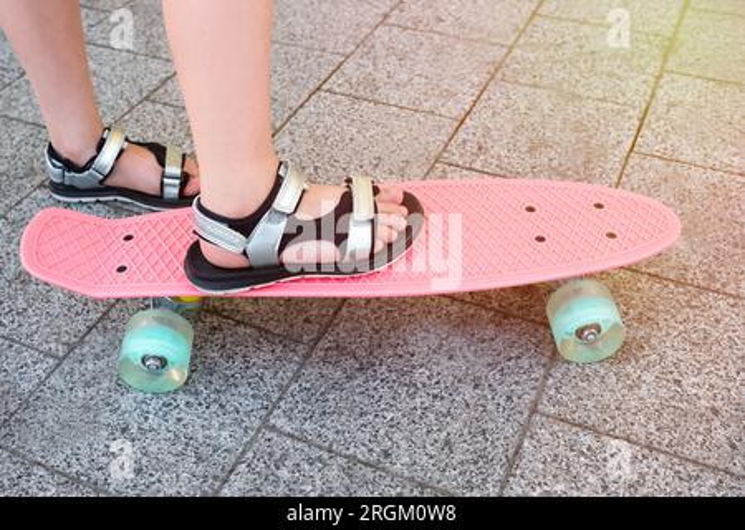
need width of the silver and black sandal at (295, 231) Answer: roughly 3.7 inches
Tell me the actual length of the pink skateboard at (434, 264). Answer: roughly 21.8 inches
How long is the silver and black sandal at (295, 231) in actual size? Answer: roughly 7.7 inches
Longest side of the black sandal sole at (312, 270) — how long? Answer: roughly 7.4 inches
